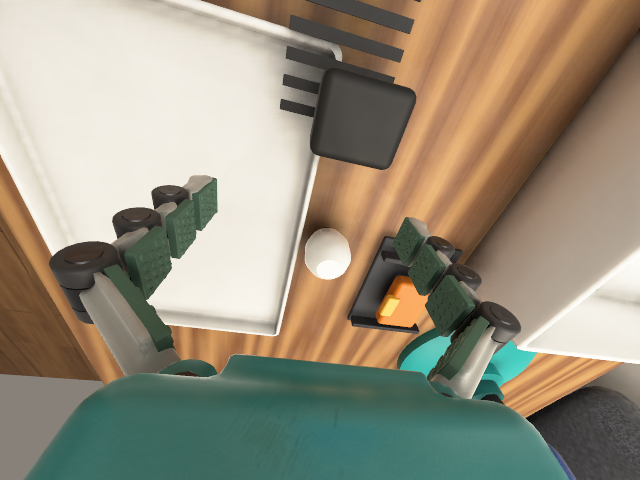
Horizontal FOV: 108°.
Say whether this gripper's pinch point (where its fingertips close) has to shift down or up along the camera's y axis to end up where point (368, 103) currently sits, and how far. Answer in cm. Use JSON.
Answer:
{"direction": "up", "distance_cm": 7.9}

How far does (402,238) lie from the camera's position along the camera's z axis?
0.150m

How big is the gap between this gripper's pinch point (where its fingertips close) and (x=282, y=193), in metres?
0.143

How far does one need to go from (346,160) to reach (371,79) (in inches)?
2.19

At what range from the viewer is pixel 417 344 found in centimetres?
46.0

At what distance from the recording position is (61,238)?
0.972 ft

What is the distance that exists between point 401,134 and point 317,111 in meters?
0.066

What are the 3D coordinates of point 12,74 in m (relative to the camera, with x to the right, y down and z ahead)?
(-0.274, -0.147, 0.209)

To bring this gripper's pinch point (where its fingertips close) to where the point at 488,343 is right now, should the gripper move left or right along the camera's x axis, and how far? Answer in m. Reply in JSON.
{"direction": "right", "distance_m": 0.066}

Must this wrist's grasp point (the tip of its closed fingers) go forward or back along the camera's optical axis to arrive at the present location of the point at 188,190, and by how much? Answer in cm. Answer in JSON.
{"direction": "back", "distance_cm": 3.4}

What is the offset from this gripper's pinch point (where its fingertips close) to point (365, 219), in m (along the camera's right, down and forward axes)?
(0.065, -0.011, 0.162)

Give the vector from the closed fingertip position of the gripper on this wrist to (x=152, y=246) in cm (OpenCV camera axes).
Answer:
(-5.5, 1.9, -6.6)

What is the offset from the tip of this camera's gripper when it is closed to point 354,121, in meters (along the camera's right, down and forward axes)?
(0.029, -0.070, 0.022)

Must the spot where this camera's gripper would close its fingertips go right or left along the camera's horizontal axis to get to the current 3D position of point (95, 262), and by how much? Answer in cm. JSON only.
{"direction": "left", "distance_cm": 6.1}

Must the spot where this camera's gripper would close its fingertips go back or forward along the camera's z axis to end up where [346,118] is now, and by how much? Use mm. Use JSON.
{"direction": "forward", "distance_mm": 21}

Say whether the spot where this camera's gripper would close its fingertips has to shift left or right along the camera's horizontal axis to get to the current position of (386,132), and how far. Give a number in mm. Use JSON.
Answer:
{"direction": "right", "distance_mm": 54}

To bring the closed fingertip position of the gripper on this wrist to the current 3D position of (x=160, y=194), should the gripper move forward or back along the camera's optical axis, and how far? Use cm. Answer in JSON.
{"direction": "back", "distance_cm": 4.4}

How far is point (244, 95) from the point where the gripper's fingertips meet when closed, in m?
0.157

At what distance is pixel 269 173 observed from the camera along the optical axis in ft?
0.872

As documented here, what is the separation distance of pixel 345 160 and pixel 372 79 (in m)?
0.056
